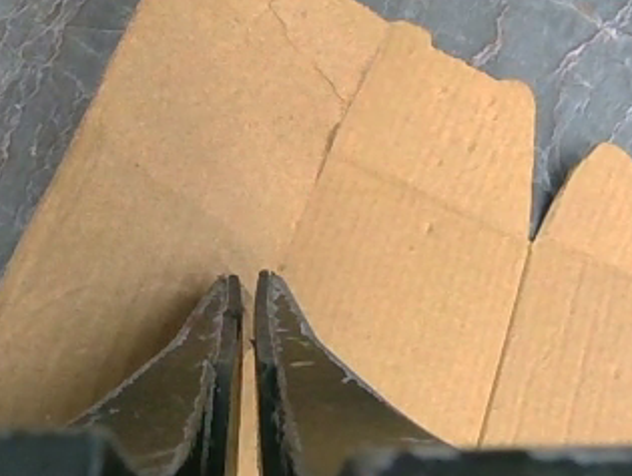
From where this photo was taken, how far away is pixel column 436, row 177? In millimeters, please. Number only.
251

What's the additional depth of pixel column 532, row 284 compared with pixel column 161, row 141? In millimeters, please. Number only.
111

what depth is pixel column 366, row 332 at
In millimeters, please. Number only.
237

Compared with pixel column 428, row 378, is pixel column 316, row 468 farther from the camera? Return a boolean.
false

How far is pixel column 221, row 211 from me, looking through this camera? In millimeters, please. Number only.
151

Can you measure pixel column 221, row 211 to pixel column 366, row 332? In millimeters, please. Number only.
97

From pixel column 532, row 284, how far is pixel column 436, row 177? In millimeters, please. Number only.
46

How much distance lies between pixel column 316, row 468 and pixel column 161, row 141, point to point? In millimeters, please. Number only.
94

